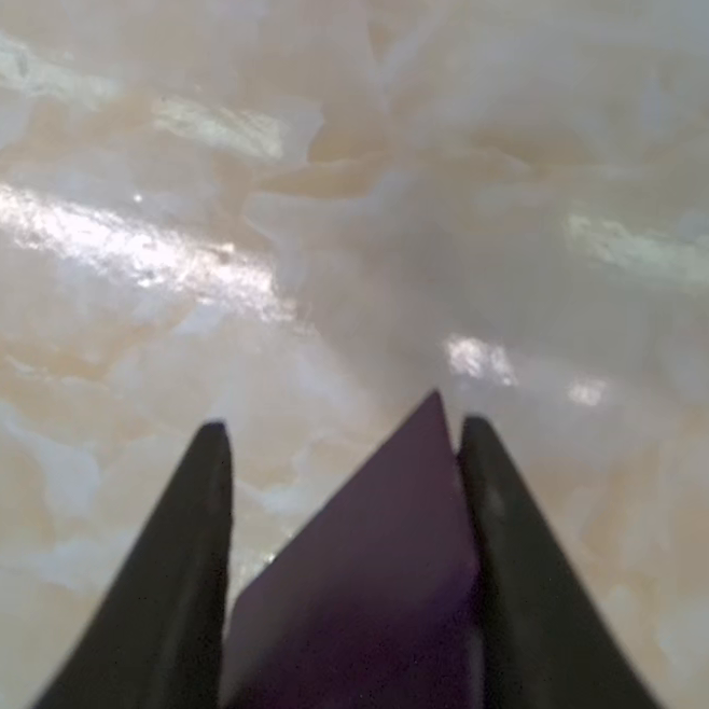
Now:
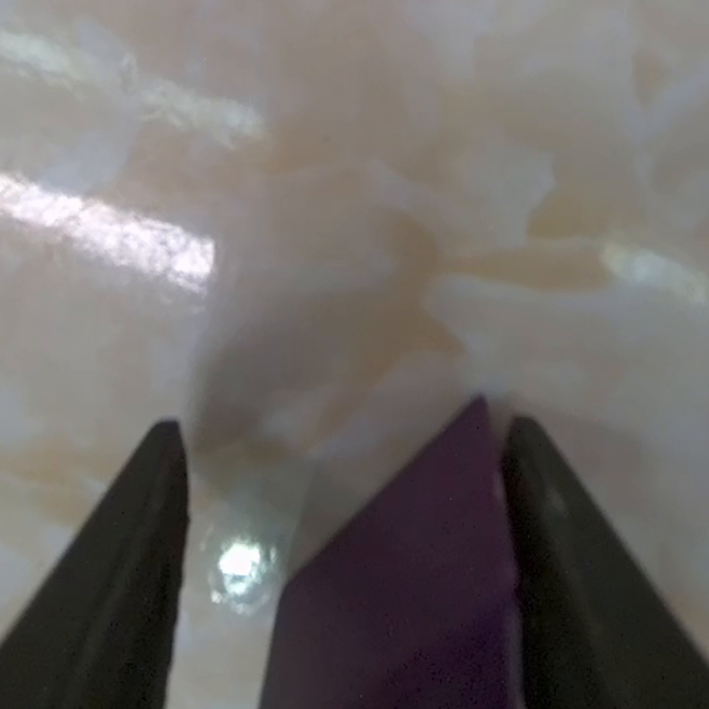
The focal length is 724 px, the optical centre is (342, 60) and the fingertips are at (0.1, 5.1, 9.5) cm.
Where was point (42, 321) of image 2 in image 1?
out of view
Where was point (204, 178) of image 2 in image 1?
[81, 134]
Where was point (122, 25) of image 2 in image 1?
[17, 29]
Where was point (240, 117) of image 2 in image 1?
[103, 88]
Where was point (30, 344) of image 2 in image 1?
out of view
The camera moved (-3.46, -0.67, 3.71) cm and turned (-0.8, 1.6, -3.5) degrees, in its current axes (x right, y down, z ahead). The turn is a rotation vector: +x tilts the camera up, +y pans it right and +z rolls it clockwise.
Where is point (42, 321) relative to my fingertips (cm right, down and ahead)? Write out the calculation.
Same point in image 1: out of view, so can't triangulate
Depth by eye ≈ 10.1 cm
Right of the camera ≈ -4.2 cm
Down from the camera ≈ 3.4 cm
From the fingertips = (right, down, depth) - fingertips = (-4.2, 3.4, 10.1) - (0.1, 5.1, 9.5) = (-4.3, -1.7, 0.6) cm
Would the fingertips close on that exact spot? maybe
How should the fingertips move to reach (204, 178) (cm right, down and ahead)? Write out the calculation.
Same point in image 1: (81, 134)
Lens distortion: small
Corrected for the turn = (81, 134) rotated by (0.8, -1.6, 3.5) degrees = (54, 108)
Shift in x = 54 - 204 = -150 px
Pixels from centre = 54 - 342 = -288 px
Depth = (focal length · move right - pixels from centre · move ahead) / shift = (724 · (-3.46) - (-288) · 3.71) / (-150) = (-2505.04 - (-1068.48)) / (-150) = -1436.56 / (-150) = 9.6 cm
Right of the camera = (x - centre x) · depth / focal length = (204 - 342) · 9.6 / 724 = -1.8 cm
Down from the camera = (y - centre y) · depth / focal length = (178 - 60) · 9.6 / 724 = 1.6 cm
From the fingertips = (right, down, depth) - fingertips = (-1.8, 1.6, 9.6) - (0.1, 5.1, 9.5) = (-1.9, -3.5, 0.1) cm
Would the fingertips close on that exact spot? no
